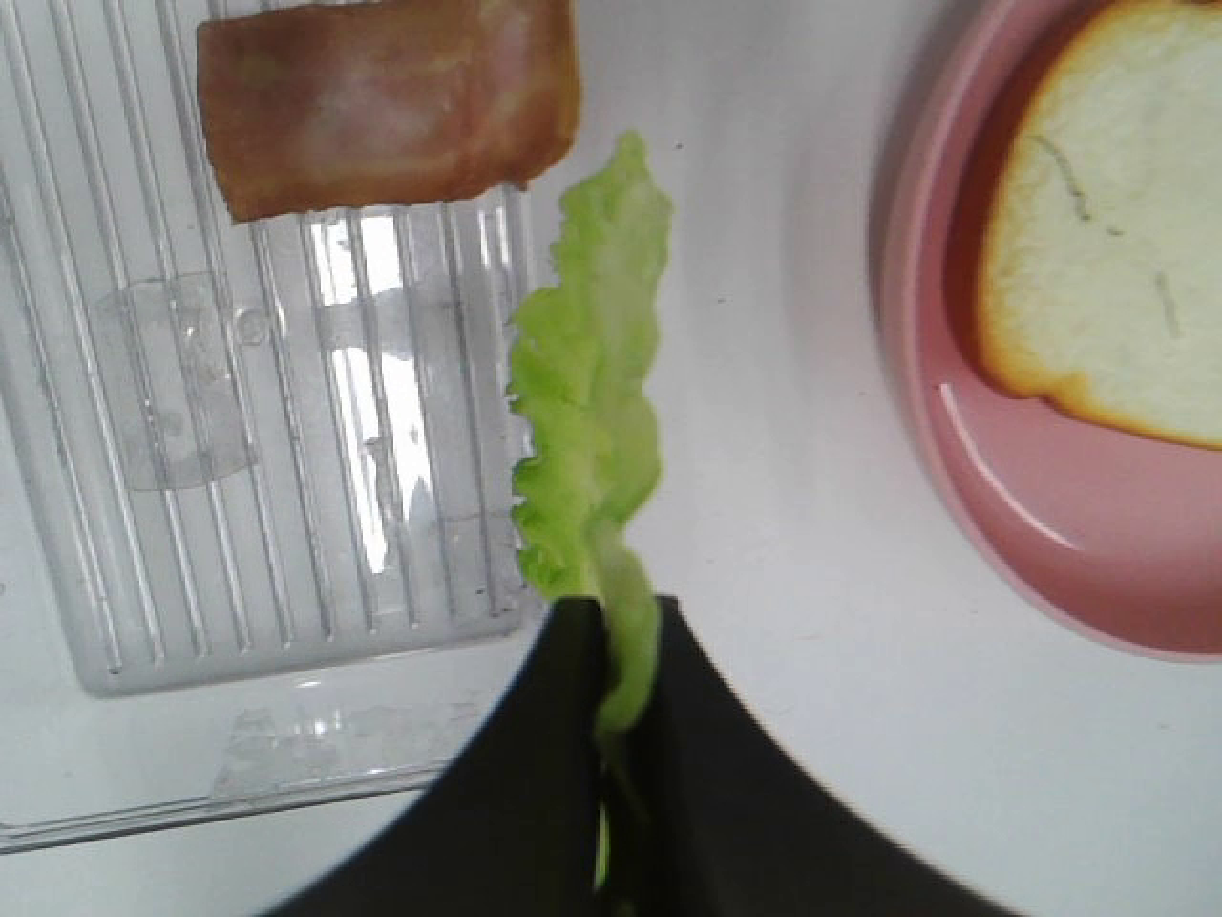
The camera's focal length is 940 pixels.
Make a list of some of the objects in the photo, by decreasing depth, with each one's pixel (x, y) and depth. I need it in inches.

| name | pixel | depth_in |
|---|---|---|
| pink plate | [1114, 535] | 10.5 |
| clear plastic tray | [264, 490] | 9.5 |
| bread slice | [1098, 293] | 8.9 |
| bacon slice | [306, 107] | 8.2 |

